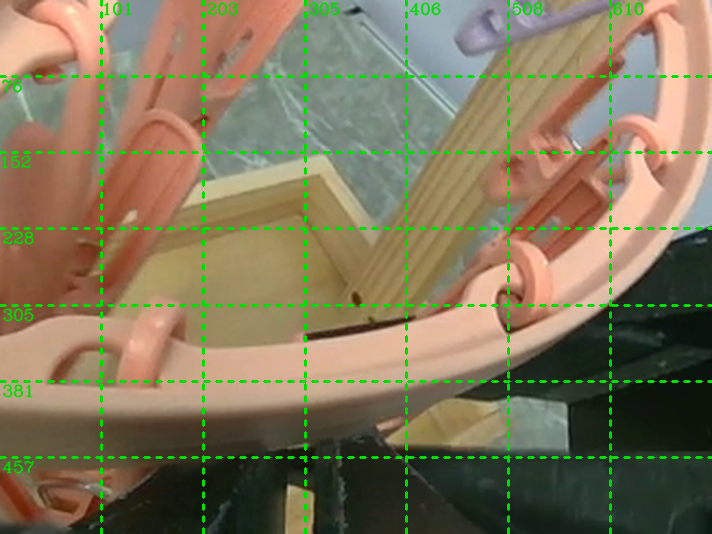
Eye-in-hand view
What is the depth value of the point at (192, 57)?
The depth is 16.9cm.
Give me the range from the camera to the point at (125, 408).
It's roughly 7.9cm from the lens.
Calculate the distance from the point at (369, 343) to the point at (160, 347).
Roughly 2.7cm in a straight line.
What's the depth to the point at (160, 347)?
Maybe 8.7cm.
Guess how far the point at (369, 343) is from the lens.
10.3cm.
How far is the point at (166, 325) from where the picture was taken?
That's 8.9cm.
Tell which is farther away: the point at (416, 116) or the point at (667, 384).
It's the point at (416, 116).
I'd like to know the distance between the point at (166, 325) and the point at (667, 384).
That's roughly 12.5cm.
